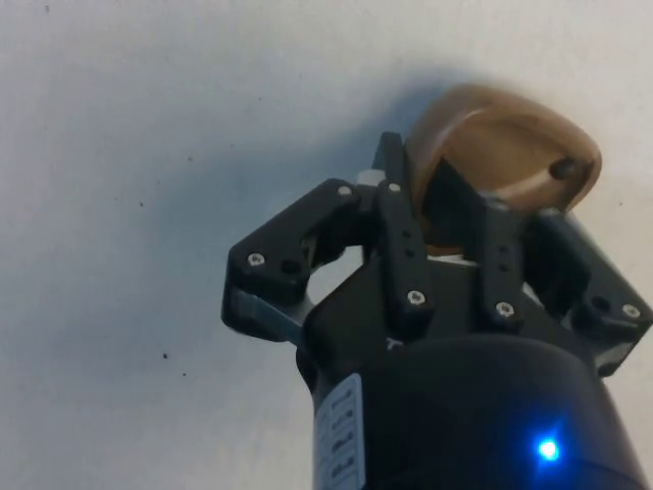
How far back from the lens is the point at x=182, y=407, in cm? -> 40.1 centimeters
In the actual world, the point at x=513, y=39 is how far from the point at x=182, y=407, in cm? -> 29.1 centimeters
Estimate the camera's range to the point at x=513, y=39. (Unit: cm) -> 25.7 centimeters
